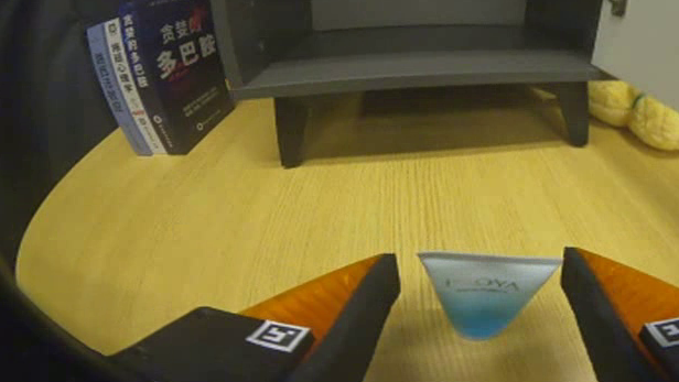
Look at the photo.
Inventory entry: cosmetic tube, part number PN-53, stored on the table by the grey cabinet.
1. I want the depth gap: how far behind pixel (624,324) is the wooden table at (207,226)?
roughly 29.9 centimeters
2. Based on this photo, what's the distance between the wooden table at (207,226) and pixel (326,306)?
roughly 28.8 centimeters
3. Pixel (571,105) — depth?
roughly 35.7 centimeters
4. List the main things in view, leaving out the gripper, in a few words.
Books, grey cabinet, blue-and-white tube, yellow objects, table
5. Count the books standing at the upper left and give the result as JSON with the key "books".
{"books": 3}
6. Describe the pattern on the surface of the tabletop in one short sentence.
The tabletop has a fine, streaky light wood grain.
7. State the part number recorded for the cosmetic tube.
PN-53
